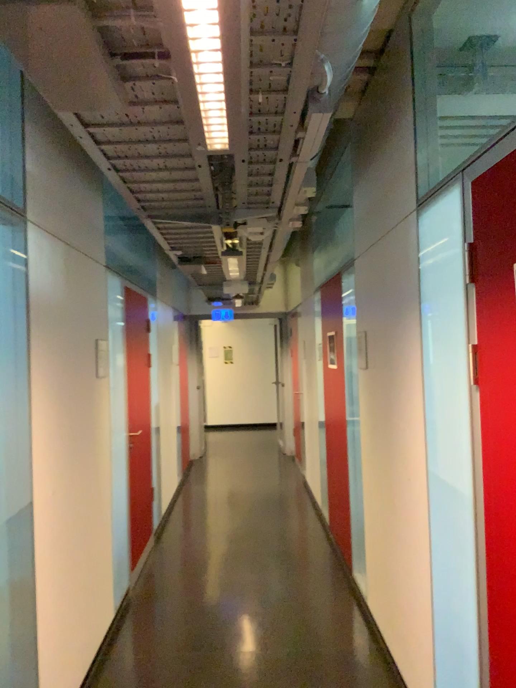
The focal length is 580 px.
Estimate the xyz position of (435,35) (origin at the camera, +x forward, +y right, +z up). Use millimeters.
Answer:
(2584, 798, 1349)

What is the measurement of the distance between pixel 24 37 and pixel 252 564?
12.8 ft

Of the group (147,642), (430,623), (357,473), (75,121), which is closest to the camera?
(75,121)

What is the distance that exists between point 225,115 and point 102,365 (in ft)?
7.00

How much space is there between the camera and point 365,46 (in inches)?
103

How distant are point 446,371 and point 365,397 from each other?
4.37ft

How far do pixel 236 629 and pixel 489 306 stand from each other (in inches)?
100

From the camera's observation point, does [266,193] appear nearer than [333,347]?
Yes

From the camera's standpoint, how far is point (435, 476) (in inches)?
81.5

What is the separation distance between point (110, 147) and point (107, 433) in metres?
1.94

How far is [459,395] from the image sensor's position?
1.79 m

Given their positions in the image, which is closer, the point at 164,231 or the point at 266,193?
the point at 266,193

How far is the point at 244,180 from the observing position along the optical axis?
8.00 ft

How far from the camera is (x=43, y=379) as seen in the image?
232cm

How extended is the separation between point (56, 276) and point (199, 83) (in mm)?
1433

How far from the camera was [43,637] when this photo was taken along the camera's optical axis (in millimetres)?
2242

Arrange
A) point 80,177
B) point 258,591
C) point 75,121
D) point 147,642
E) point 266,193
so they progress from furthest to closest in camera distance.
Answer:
point 258,591
point 147,642
point 80,177
point 266,193
point 75,121

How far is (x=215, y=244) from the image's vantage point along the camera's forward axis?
12.4 ft

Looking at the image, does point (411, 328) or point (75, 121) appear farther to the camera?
point (411, 328)

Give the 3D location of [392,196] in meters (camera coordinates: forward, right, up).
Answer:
(2.52, 0.59, 0.61)

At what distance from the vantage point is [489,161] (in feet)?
5.23

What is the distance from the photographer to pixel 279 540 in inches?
187

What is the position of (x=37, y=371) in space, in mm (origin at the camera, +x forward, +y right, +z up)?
(2258, -857, -134)
